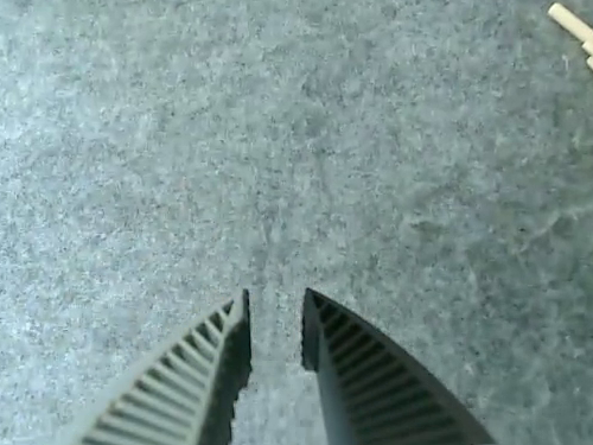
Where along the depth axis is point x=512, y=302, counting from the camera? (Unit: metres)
Around 0.205 m.
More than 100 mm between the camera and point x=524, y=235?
Yes.
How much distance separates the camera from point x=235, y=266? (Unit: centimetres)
Around 22.7 cm.
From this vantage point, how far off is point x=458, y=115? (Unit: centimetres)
Around 22.5 cm.
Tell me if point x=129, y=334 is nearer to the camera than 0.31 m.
Yes.
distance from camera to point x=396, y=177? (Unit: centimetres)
Around 22.3 cm.
